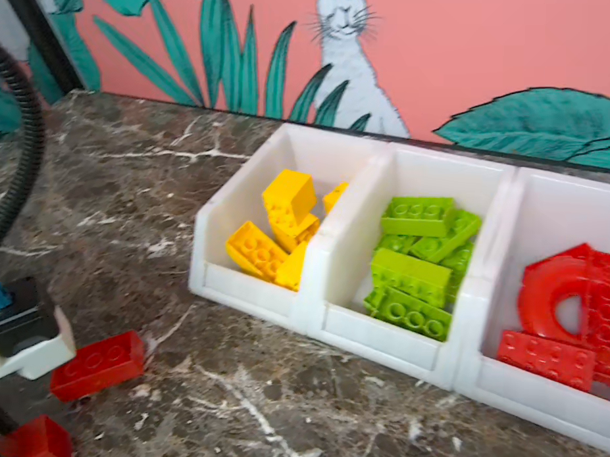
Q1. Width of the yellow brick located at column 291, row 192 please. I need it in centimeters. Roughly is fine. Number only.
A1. 5

